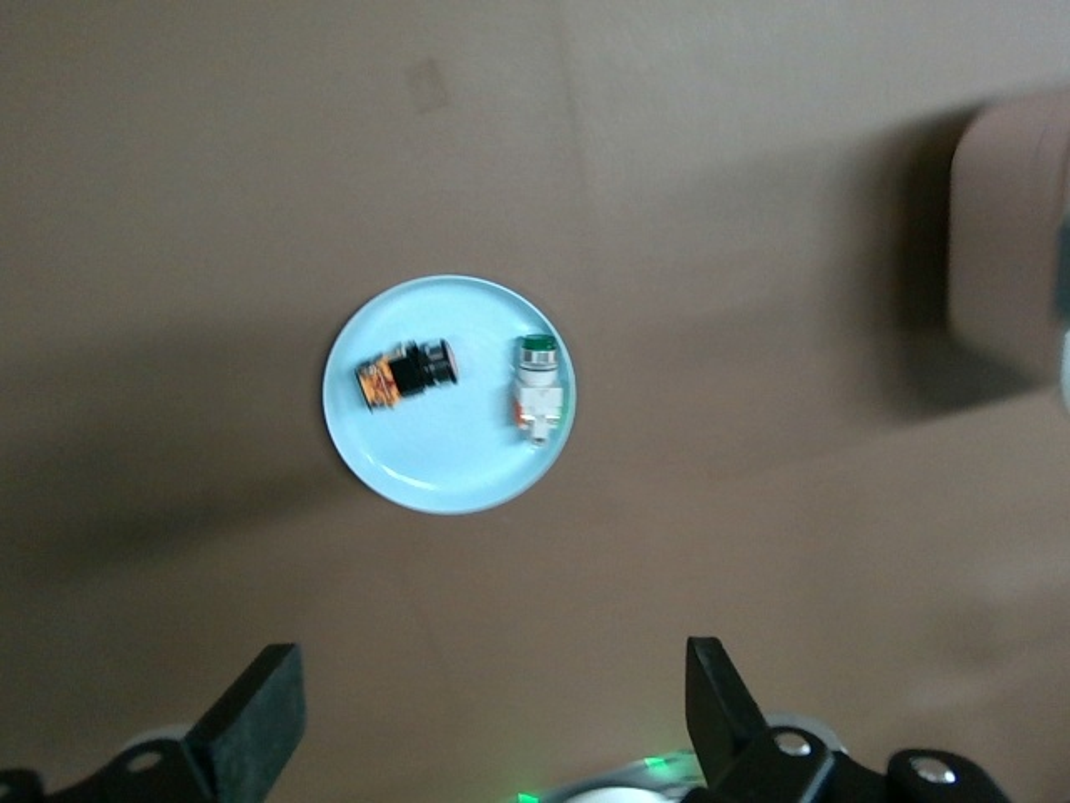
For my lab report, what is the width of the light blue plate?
Around 7.4 inches, I'd say.
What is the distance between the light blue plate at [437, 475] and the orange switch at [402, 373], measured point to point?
Approximately 3.7 inches.
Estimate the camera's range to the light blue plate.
Estimated at 20.3 inches.
